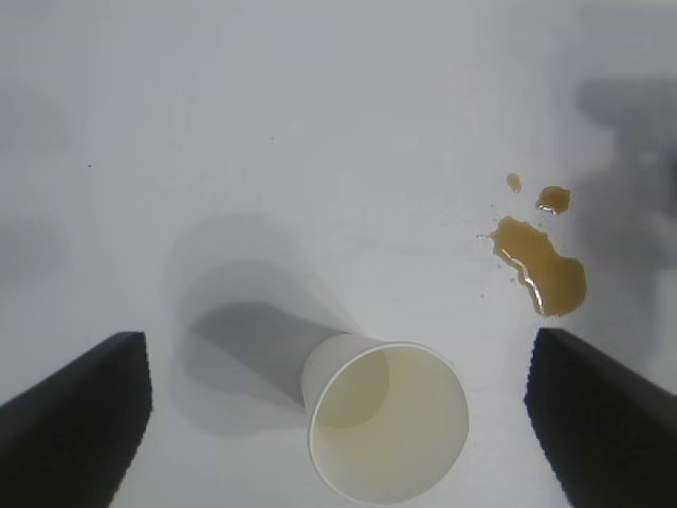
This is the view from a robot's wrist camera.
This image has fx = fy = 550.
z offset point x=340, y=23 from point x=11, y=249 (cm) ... 4.5
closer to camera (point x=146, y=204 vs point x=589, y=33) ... point x=146, y=204
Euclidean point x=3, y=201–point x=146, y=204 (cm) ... 6.5
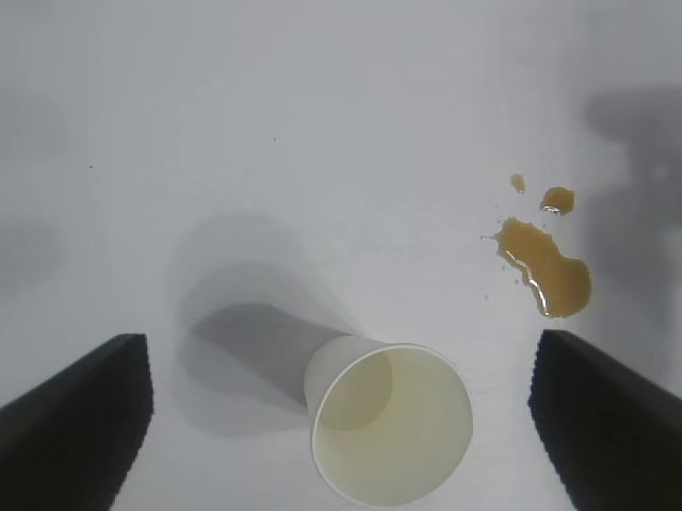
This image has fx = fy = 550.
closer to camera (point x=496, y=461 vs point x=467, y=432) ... point x=467, y=432
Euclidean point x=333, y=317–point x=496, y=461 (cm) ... 13.7
